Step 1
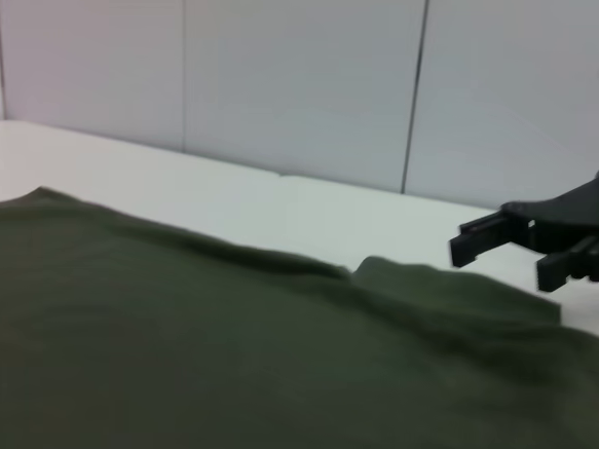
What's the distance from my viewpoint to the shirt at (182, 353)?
43.2 centimetres

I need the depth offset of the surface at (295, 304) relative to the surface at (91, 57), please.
-56.0 centimetres

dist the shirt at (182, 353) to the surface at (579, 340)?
29.5 centimetres

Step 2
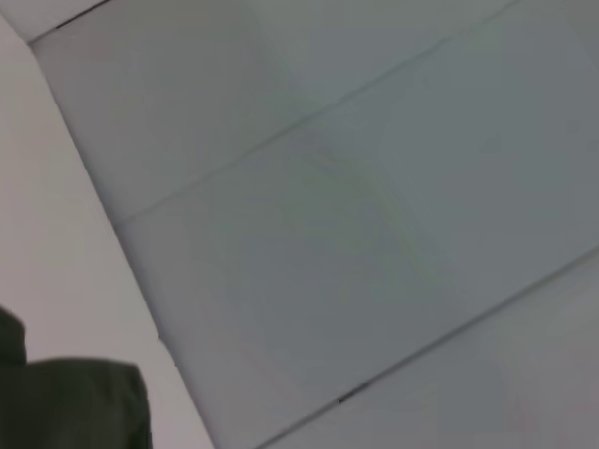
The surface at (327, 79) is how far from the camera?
93.7 centimetres

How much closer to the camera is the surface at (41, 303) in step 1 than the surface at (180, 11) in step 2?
53.6 centimetres

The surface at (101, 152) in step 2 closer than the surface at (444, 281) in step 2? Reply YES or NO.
NO

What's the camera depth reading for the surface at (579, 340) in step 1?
47.7 centimetres

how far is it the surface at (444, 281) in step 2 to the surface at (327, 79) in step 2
35.1 centimetres

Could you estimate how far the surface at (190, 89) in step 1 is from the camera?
101.7 centimetres

